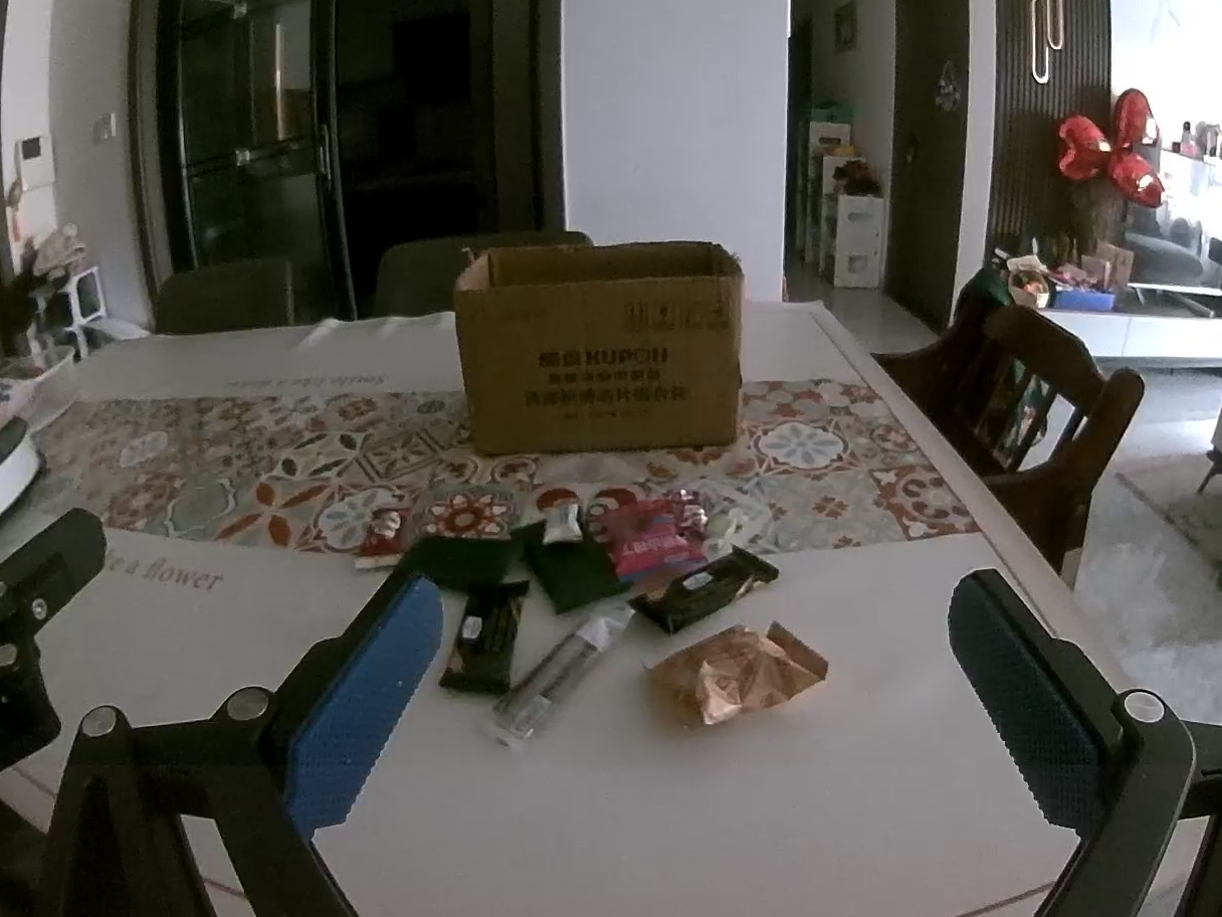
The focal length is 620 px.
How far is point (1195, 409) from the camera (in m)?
2.236
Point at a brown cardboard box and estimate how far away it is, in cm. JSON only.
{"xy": [616, 346], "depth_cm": 48.7}
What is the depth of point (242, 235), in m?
1.618
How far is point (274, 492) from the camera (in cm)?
45.0
